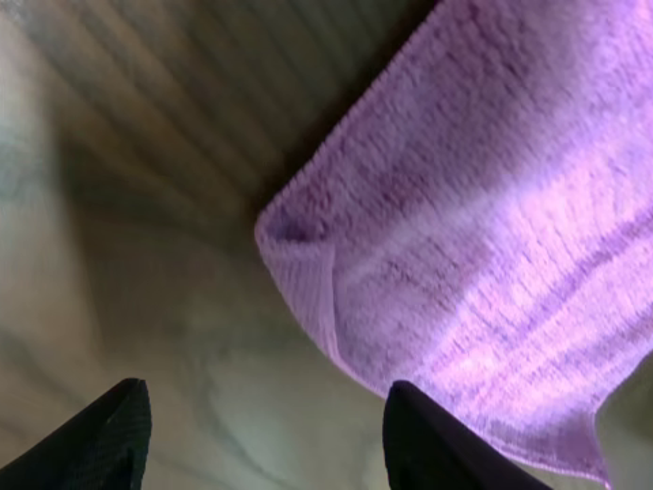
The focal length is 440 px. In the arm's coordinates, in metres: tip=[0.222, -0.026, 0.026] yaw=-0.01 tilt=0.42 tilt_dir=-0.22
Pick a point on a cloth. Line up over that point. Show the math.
Cloth: at (475, 233)
Spot straight below the gripper: (203, 295)
Error right in the image ≈ 0.093 m
Error up in the image ≈ 0.005 m
Image right, in the arm's axes = (cos(yaw), sin(yaw)) = (cos(-0.01), sin(-0.01)) = (1.000, -0.010)
Image up, in the arm's axes = (-sin(yaw), cos(yaw)) = (0.010, 1.000)
Move = error right · image right + error up · image up = 0.093 · (1.000, -0.010) + 0.005 · (0.010, 1.000) = (0.093, 0.004) m
New position = tip + move = (0.222, -0.026) + (0.093, 0.004) = (0.315, -0.022) m
Distance to move = √(0.093² + 0.004²) = 0.093 m
Lined up before moving (within 0.02 m)? 0.093 ≥ 0.02, so no
